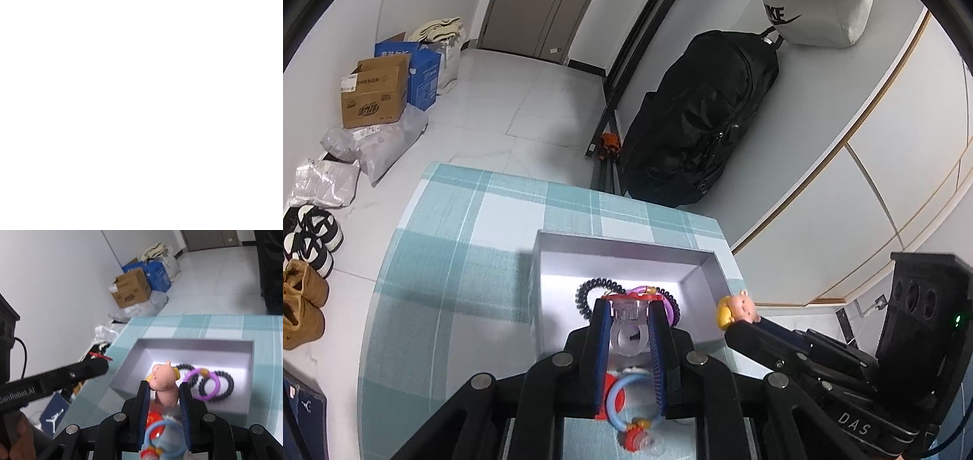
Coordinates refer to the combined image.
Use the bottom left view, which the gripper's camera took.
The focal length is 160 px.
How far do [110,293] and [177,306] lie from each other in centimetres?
56.5

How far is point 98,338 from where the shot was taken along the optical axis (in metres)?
1.191

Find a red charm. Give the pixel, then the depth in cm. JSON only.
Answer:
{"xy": [148, 457], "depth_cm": 16.5}

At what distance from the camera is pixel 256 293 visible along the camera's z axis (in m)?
0.886

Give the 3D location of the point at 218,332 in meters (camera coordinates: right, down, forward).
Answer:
(0.144, -0.024, 0.277)

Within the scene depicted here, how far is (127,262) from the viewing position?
138.7cm

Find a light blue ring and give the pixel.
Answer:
(174, 450)

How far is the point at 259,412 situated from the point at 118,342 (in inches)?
13.24

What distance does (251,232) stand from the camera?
1.384m

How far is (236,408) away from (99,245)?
140.6 centimetres

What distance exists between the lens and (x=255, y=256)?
1275 millimetres

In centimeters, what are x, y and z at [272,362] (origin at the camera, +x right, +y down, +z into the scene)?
(19.2, 2.7, 17.8)

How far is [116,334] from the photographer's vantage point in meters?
1.139

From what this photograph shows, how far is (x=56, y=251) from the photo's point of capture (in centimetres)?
85.9

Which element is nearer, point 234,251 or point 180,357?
point 180,357

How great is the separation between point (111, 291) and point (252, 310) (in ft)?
3.335

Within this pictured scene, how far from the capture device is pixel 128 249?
1.374 m

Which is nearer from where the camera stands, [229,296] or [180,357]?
[180,357]

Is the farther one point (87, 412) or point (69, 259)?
point (69, 259)
